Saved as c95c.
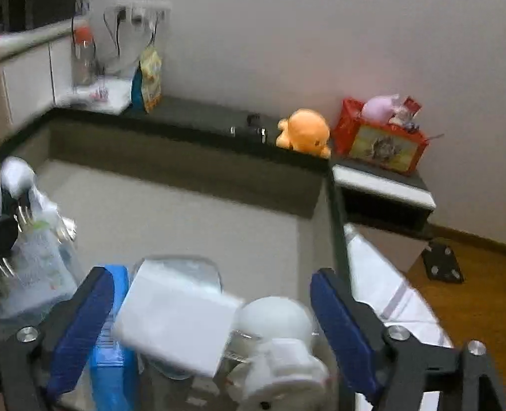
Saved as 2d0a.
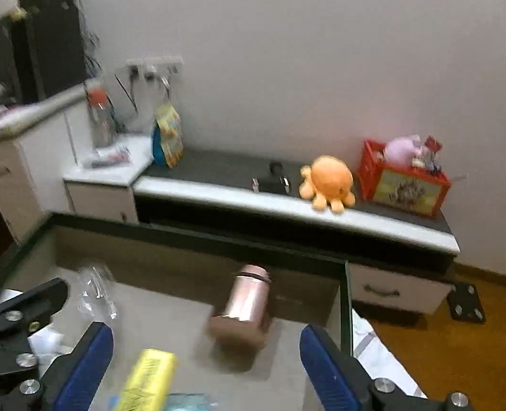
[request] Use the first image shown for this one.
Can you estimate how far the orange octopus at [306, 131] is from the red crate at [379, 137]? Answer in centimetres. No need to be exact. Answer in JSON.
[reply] {"estimate_cm": 29}
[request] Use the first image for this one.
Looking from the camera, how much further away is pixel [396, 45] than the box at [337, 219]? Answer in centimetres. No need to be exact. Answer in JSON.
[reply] {"estimate_cm": 77}
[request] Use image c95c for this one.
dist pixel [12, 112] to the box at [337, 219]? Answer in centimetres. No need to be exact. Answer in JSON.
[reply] {"estimate_cm": 103}
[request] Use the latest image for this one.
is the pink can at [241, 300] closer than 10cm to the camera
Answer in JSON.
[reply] {"estimate": false}
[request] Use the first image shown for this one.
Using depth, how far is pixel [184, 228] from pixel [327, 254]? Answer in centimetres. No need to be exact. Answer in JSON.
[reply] {"estimate_cm": 11}
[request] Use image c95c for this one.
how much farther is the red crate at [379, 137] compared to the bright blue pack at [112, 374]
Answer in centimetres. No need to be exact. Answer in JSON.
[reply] {"estimate_cm": 89}
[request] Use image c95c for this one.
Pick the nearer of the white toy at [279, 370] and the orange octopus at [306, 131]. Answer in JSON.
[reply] {"estimate": "white toy"}
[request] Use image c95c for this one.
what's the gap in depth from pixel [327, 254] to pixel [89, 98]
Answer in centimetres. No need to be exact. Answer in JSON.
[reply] {"estimate_cm": 76}
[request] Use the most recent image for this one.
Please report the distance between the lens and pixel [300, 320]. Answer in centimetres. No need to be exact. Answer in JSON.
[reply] {"estimate_cm": 23}
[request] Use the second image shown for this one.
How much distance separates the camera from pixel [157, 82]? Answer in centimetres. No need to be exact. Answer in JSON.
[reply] {"estimate_cm": 108}
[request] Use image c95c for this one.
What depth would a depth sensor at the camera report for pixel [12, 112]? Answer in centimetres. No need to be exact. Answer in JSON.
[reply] {"estimate_cm": 74}
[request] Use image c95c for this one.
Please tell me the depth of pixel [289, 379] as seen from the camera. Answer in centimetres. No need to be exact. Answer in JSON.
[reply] {"estimate_cm": 12}
